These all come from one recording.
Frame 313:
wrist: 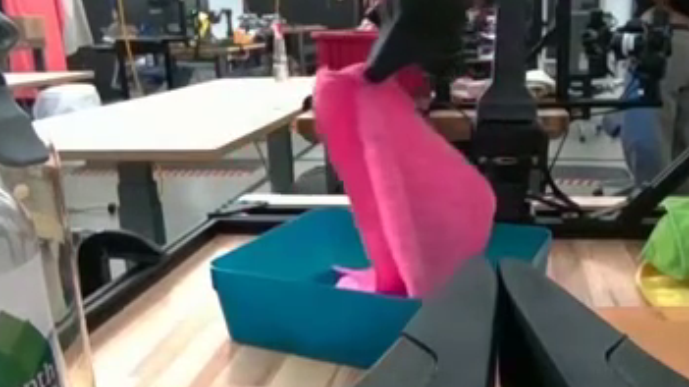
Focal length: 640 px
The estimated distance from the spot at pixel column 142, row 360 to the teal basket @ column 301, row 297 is 15.4 cm.
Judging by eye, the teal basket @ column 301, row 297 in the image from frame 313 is 48.5 cm from the camera.
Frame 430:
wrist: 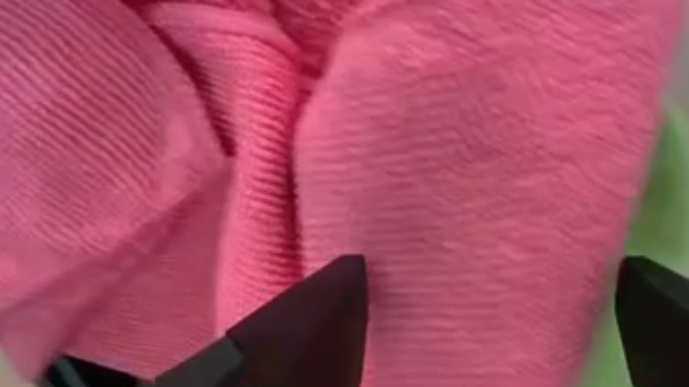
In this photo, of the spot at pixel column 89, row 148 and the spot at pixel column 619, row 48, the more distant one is the spot at pixel column 89, row 148.
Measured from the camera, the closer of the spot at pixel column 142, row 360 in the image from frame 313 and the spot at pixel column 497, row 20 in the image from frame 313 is the spot at pixel column 142, row 360 in the image from frame 313.
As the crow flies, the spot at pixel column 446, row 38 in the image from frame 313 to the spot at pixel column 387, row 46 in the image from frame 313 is 4.8 cm.
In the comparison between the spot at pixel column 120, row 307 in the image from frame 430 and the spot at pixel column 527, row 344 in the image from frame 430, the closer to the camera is the spot at pixel column 527, row 344 in the image from frame 430.
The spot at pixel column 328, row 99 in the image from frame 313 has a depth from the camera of 49.4 cm.
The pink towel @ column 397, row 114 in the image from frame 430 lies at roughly 10.1 cm from the camera.
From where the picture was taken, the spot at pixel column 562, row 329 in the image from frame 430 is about 10.8 cm away.
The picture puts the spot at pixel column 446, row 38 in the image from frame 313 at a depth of 49.7 cm.
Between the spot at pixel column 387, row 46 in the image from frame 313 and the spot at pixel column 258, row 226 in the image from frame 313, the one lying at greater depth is the spot at pixel column 258, row 226 in the image from frame 313.
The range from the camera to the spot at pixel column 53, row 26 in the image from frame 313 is 529.0 cm.
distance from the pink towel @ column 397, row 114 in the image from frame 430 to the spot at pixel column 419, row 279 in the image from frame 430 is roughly 2.9 cm
